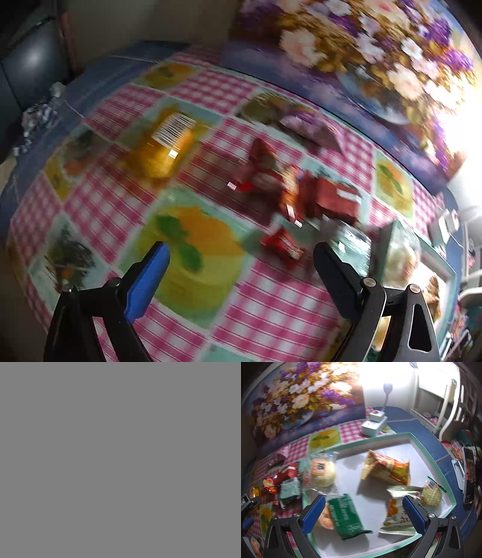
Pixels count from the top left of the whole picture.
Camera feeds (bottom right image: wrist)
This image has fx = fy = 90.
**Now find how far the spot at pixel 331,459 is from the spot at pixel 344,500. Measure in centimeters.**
Around 8.9 centimeters.

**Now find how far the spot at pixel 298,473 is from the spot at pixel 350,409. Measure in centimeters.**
Around 28.9 centimeters.

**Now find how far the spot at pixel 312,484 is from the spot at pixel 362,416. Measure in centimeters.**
Around 31.5 centimeters.

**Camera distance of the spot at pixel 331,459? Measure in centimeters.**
Around 18.3 centimeters.

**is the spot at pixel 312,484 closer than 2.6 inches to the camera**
No.

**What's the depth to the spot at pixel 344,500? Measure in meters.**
Around 0.142 meters.

